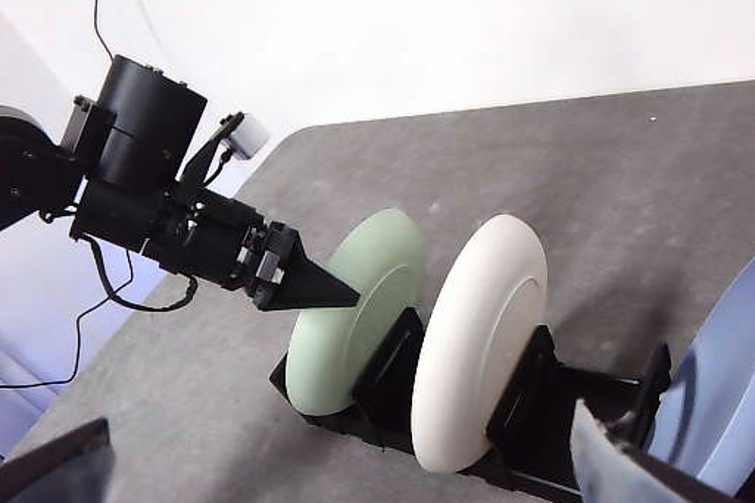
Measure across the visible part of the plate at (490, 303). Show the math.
True size ≈ 17.4 cm
Opposite edges: (425, 468), (525, 223)
Size in pixels = √((525 - 425)² + (468 - 223)²) = 265 px
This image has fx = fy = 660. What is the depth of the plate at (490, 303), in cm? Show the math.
Distance = focal length · true size / size in pixels = 660 · 17.4 / 265 = 43.3 cm
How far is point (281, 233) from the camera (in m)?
0.447
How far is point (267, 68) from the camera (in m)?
1.116
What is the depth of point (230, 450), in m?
0.714
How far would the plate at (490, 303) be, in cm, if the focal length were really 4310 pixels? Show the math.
Distance = focal length · true size / size in pixels = 4310 · 17.4 / 265 = 283.0 cm
